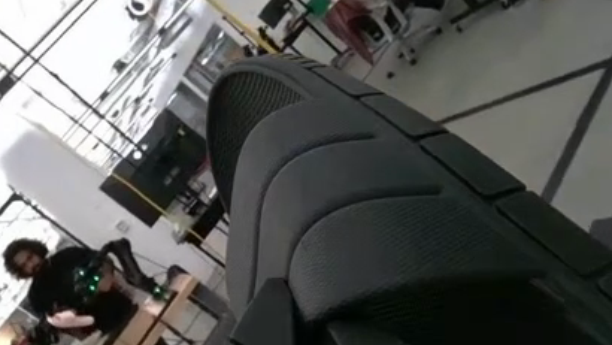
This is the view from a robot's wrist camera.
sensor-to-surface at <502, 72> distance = 3.335m.
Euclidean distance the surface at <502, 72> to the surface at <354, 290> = 3.546m.
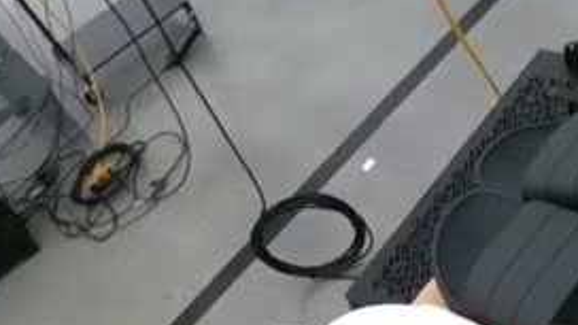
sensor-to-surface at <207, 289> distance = 1.992m.
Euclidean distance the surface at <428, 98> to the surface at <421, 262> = 1.199m.
